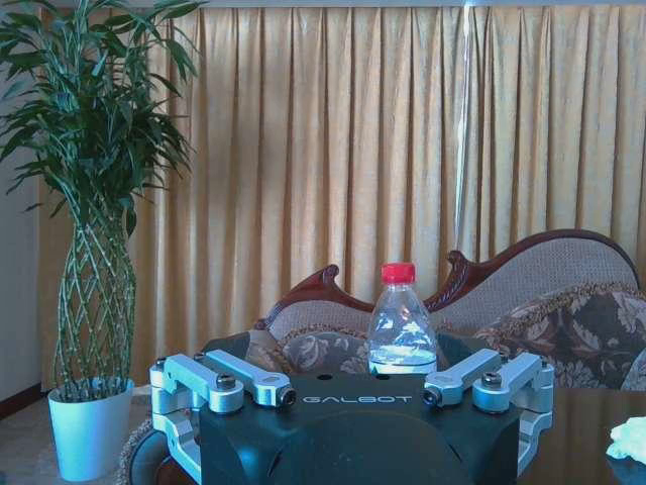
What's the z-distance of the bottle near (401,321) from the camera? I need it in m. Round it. 0.38
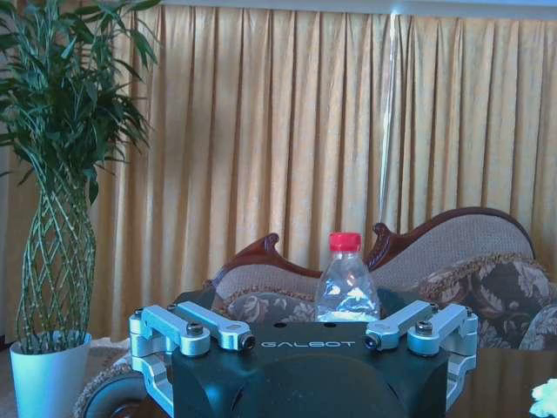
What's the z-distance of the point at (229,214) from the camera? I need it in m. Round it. 2.33
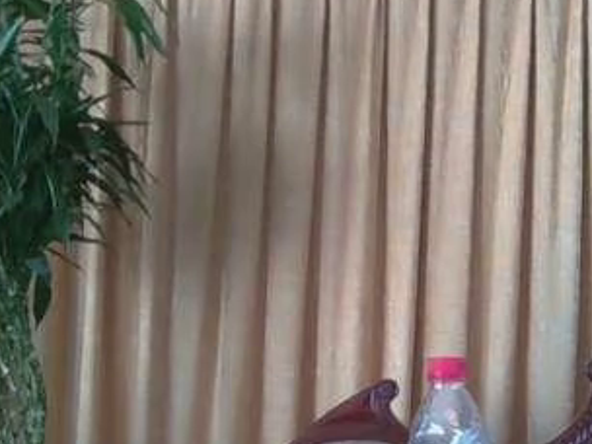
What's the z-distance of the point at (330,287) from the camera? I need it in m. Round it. 2.61
